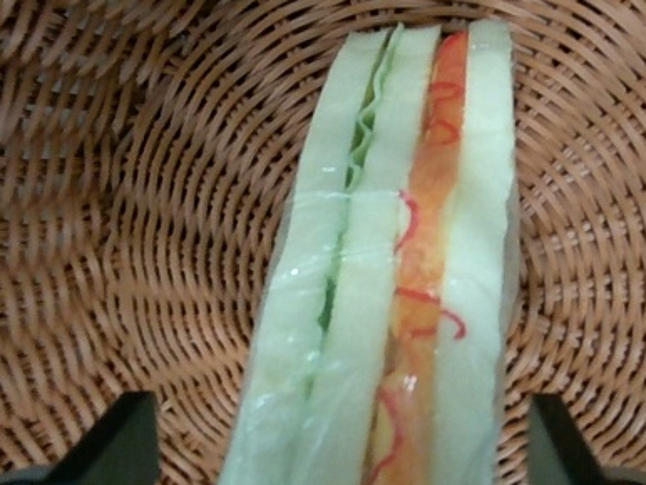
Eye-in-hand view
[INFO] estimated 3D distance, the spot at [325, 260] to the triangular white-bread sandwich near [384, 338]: 0.9 inches
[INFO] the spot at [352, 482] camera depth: 4.6 inches
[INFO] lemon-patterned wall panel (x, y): not in this picture
